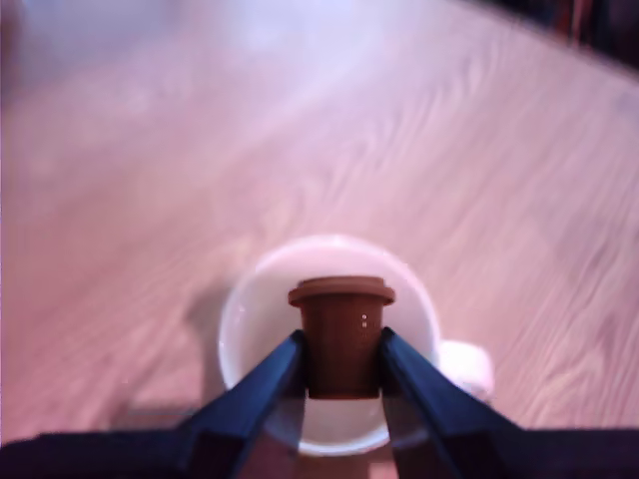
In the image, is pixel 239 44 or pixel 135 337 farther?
pixel 239 44

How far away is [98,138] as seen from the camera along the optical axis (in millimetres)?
314

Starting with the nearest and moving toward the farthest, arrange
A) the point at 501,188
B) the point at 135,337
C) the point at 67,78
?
1. the point at 135,337
2. the point at 501,188
3. the point at 67,78

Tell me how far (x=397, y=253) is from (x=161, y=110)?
200mm

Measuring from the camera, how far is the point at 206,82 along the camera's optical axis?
0.351 meters

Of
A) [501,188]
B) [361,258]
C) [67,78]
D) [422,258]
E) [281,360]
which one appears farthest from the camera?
[67,78]

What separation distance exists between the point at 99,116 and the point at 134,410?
0.693 feet

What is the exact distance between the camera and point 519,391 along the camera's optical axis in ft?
0.780

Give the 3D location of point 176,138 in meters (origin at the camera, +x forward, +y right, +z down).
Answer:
(0.318, -0.099, -0.071)

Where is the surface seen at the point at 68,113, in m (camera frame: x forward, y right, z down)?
(0.325, -0.178, -0.090)

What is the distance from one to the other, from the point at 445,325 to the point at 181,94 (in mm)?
251

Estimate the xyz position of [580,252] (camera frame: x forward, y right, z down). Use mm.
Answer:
(286, 164, 8)

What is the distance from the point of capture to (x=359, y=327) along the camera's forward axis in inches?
4.67

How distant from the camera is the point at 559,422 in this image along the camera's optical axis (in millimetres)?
230

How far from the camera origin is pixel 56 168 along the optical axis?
29.7cm

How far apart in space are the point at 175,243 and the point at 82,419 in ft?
0.339

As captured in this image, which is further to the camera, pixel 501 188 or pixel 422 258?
pixel 501 188

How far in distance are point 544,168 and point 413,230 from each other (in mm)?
114

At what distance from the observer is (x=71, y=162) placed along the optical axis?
301 mm

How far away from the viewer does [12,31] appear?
374 millimetres

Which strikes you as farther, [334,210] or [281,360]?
[334,210]

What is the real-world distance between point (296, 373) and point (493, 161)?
265 mm

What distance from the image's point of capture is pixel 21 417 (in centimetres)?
21.6
